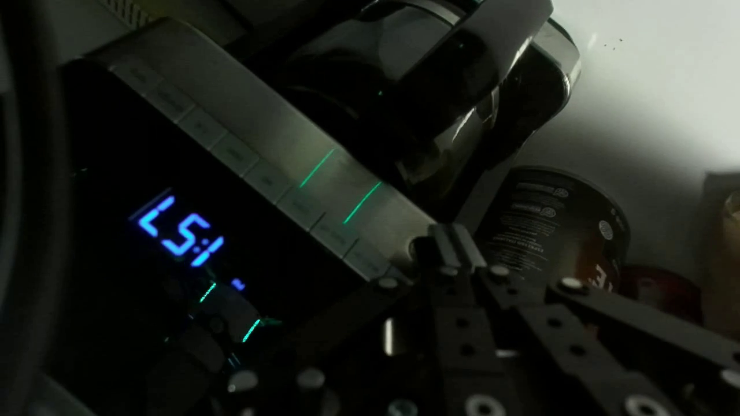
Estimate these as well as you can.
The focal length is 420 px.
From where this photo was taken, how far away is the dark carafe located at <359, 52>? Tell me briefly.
Estimated at 25.4 cm.

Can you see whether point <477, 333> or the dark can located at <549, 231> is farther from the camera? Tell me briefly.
The dark can located at <549, 231>.

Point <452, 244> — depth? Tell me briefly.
The camera is 15.4 cm from point <452, 244>.

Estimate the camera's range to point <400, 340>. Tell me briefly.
I'd say 12.1 cm.

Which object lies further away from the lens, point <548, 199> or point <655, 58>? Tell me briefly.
Point <548, 199>.

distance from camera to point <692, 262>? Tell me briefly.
I'd say 38.1 cm.

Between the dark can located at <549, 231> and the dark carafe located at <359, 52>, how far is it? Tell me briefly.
Just about 21.0 cm.

